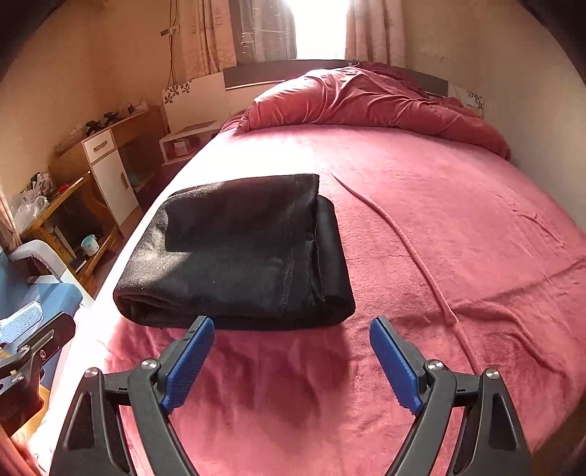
deeper of the spot at (x=226, y=90) and the spot at (x=364, y=401) ... The spot at (x=226, y=90).
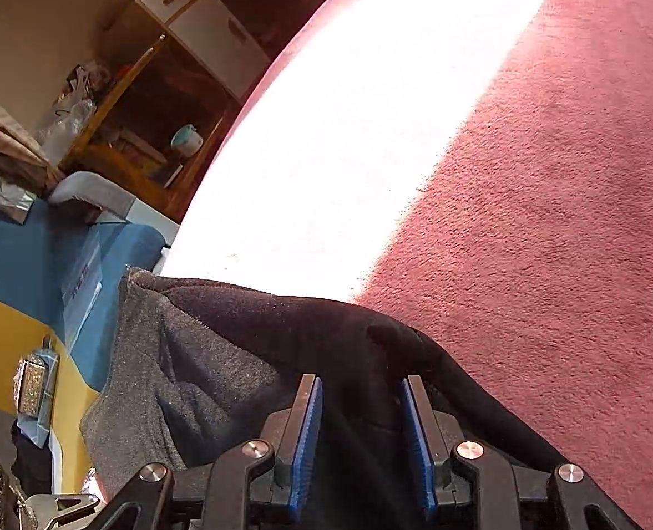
deeper of the spot at (x=233, y=415) and the spot at (x=542, y=87) ... The spot at (x=542, y=87).
